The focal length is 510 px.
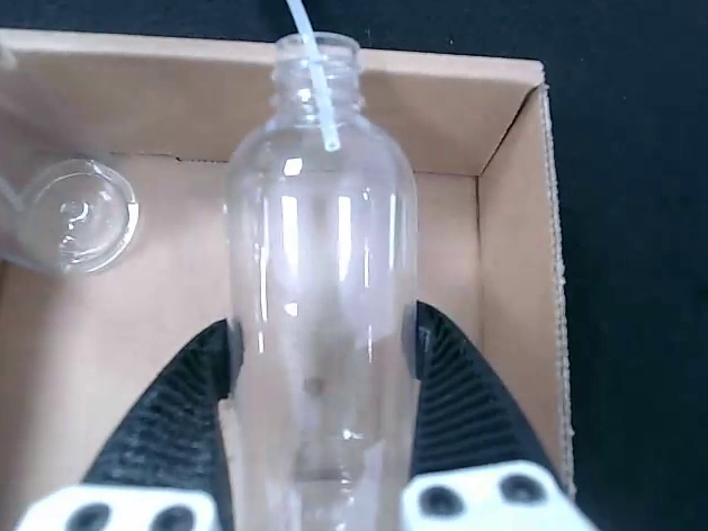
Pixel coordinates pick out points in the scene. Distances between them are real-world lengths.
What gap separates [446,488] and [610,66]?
16.4 cm

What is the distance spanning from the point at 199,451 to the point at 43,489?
0.094 m

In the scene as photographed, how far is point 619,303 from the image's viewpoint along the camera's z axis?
0.532 ft

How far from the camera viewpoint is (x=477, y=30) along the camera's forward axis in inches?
7.34

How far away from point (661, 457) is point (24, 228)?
0.212m

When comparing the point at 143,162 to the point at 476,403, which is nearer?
the point at 476,403

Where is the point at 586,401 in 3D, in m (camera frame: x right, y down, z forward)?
(0.070, 0.041, 0.156)

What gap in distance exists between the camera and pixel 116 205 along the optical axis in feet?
0.566

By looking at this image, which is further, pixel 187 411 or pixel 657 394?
pixel 657 394

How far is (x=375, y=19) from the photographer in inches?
7.43

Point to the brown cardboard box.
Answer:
(509, 234)

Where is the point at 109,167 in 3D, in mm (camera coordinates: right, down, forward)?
(-84, -34, 177)

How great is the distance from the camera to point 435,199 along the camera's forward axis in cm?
17.6

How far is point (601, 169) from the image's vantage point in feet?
0.566

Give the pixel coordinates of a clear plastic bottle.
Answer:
(320, 223)

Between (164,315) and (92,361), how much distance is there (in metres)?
0.026

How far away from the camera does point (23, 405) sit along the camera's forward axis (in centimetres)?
15.6

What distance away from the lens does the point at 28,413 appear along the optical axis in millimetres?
155

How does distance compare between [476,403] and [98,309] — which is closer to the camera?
[476,403]
